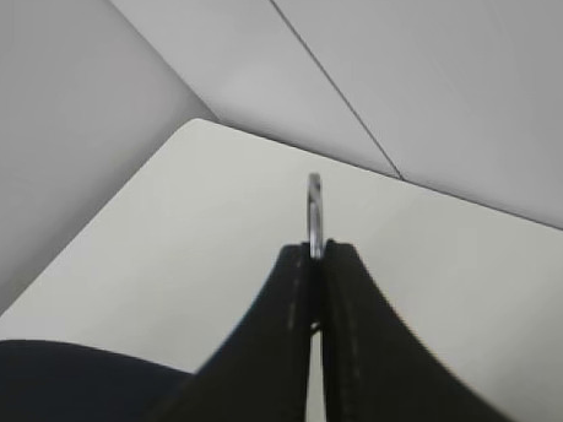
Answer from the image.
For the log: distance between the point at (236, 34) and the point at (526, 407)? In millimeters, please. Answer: Approx. 324 millimeters
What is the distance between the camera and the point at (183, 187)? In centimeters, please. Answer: Approx. 65.6 centimeters
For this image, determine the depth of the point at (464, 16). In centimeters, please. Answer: Approx. 23.5 centimeters
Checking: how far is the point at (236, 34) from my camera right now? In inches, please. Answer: Approx. 18.0 inches
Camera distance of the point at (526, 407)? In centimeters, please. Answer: Approx. 27.0 centimeters
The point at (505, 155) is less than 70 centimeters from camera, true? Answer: Yes
